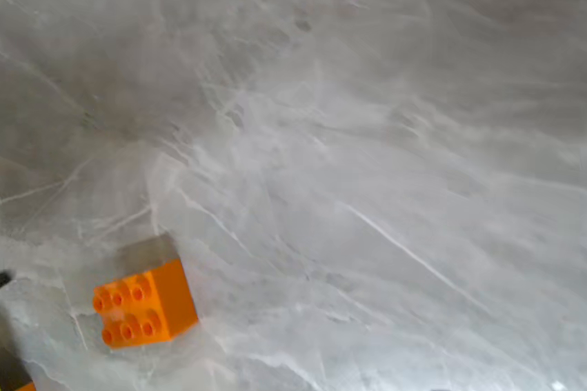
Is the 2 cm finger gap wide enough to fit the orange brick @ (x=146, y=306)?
Nope
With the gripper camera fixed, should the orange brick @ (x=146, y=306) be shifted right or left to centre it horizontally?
Right
